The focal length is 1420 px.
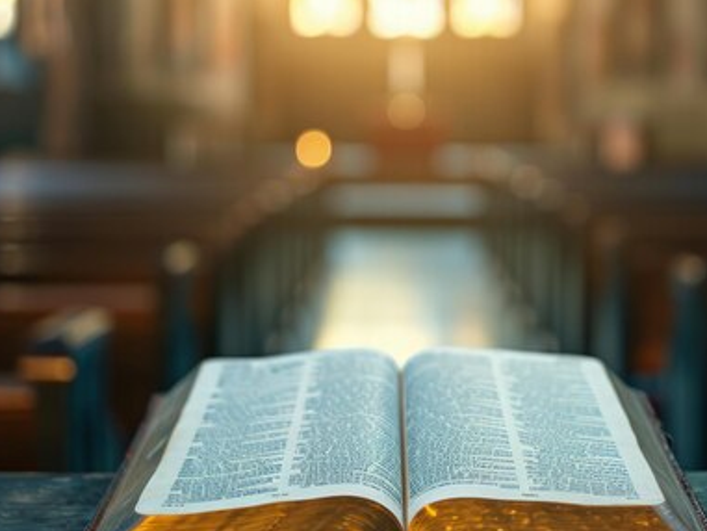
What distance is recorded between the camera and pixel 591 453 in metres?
1.08

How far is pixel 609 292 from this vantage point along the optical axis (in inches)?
154

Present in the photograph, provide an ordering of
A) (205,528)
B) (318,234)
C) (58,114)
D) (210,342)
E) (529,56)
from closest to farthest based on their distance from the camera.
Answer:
1. (205,528)
2. (210,342)
3. (318,234)
4. (58,114)
5. (529,56)

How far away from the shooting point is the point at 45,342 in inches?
83.4

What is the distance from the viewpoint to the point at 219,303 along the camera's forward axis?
3837 millimetres

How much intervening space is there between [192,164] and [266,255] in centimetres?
444

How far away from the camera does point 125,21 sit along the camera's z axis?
47.0 ft

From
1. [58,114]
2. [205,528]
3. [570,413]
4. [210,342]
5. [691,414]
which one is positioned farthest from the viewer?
[58,114]

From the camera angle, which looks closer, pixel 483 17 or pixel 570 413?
pixel 570 413

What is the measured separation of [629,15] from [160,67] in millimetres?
4700

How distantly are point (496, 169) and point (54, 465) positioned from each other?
805 cm

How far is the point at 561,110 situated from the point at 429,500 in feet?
46.3

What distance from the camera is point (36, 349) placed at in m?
2.11

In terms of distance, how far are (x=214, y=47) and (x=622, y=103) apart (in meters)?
4.18

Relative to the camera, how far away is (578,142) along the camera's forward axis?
14.0 metres

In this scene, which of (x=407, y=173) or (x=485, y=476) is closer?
(x=485, y=476)

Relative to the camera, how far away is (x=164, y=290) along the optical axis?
122 inches

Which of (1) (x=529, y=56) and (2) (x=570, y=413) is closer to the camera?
(2) (x=570, y=413)

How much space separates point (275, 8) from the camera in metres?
15.6

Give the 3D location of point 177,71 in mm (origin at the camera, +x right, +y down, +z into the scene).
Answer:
(-1764, -1943, 14351)

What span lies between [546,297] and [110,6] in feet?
30.4

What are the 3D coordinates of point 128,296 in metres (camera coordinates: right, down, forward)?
(-0.50, 0.07, 3.17)

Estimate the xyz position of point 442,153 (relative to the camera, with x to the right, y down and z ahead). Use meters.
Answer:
(0.89, -1.12, 14.19)
